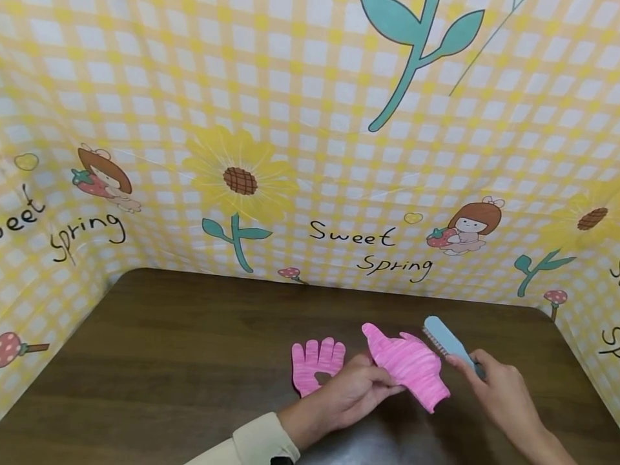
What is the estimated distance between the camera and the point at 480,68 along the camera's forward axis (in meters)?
0.35

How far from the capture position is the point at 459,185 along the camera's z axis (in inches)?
18.68

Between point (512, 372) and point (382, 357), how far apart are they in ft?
0.57

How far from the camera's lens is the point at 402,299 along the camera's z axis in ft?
2.45

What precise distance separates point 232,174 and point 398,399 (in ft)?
1.66

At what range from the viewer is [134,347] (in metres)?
0.60

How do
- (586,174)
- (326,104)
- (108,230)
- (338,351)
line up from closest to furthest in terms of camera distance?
(326,104) < (586,174) < (338,351) < (108,230)

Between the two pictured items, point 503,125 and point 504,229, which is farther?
point 504,229

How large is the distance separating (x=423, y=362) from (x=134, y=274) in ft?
2.12

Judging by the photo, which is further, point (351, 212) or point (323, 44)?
point (351, 212)

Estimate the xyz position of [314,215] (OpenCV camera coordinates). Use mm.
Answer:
(9, -33, 540)

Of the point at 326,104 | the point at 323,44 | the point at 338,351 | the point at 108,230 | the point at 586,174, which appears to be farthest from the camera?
the point at 108,230

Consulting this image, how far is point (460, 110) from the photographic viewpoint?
1.274ft

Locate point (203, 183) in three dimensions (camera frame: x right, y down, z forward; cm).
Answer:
(-17.6, -9.1, 54.9)

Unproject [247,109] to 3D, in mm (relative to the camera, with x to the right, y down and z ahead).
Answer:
(-80, -177, 419)

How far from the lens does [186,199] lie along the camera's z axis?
569mm

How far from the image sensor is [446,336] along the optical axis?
0.47 meters

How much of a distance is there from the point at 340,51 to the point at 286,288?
547 mm

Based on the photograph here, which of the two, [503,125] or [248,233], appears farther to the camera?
[248,233]

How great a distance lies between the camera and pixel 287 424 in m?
0.38

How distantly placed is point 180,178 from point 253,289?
0.32 metres

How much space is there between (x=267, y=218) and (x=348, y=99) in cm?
26.9

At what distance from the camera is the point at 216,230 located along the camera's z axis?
0.63 metres
